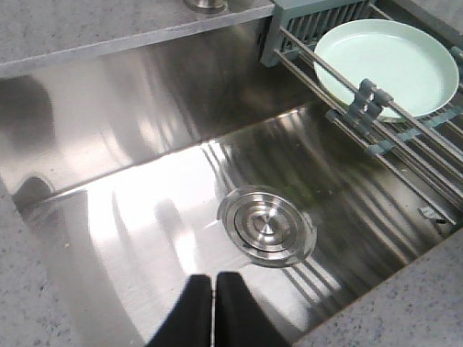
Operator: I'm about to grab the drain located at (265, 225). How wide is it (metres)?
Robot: Approximately 0.14 metres.
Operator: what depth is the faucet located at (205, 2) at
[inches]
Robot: Approximately 21 inches.
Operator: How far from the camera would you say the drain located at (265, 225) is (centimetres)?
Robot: Approximately 62 centimetres.
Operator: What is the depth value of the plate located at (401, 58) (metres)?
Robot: Approximately 0.64 metres.
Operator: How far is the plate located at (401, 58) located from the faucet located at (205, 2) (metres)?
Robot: Approximately 0.29 metres.
